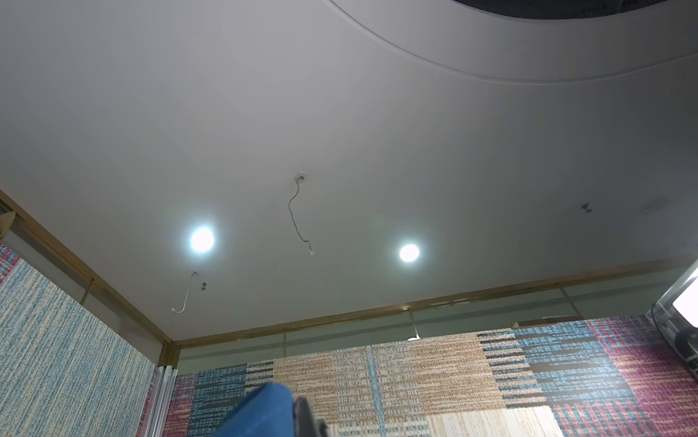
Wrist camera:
**Question:** Determine whether point x=523, y=99 is positioned at a distance of less than 3.5 m from the camera.
**Answer:** Yes

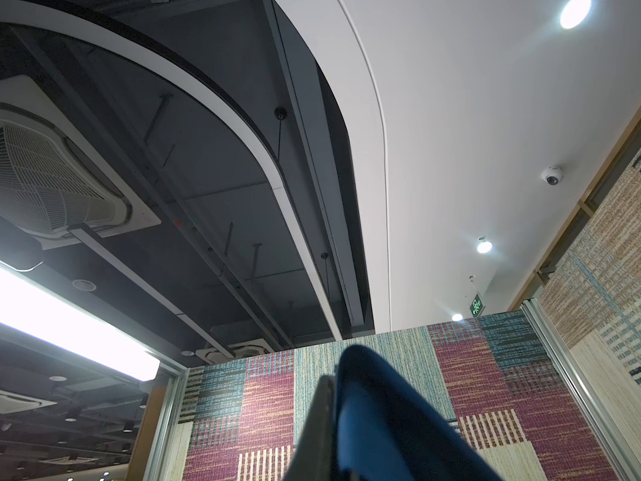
**Question:** Determine whether point x=587, y=145 is positioned at a distance of less than 4 m from the camera.
**Answer:** Yes

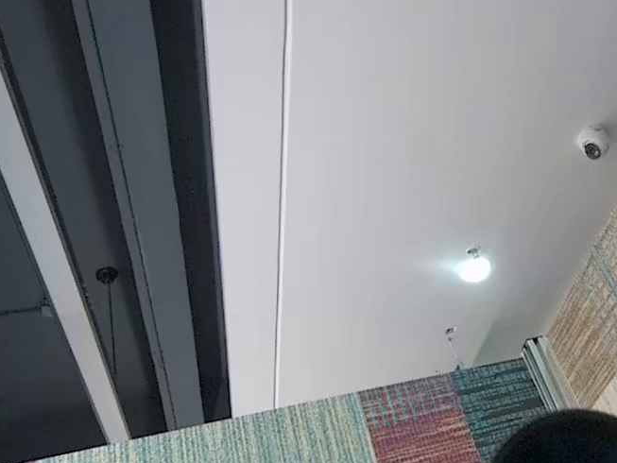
**Question:** Determine whether point x=593, y=347 is positioned at a distance of less than 0.4 m from the camera.
**Answer:** No

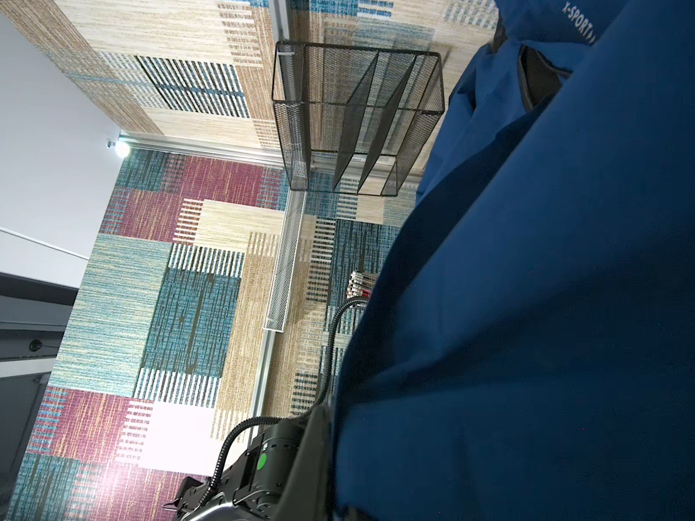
**Question:** Determine whether point x=193, y=404 is positioned at a distance of less than 0.34 m from the camera.
**Answer:** No

